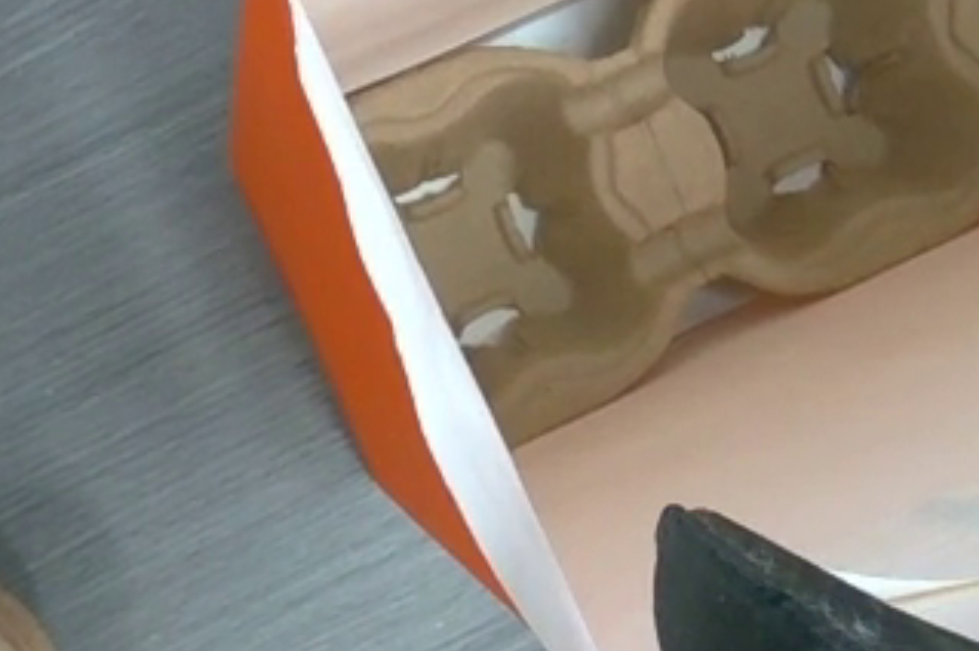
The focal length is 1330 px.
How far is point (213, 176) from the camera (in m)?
0.413
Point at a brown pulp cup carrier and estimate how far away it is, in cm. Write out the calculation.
Pixel: (777, 145)
Edges: (650, 4), (783, 294)
Apparent size = √((783 − 650)² + (294 − 4)²) = 319 px
Physical size ≈ 9.3 cm
Distance from the camera = focal length × physical size / apparent size = 1330 × 9.3 / 319 = 38.8 cm
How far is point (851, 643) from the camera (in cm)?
9.9
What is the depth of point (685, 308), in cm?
40.3
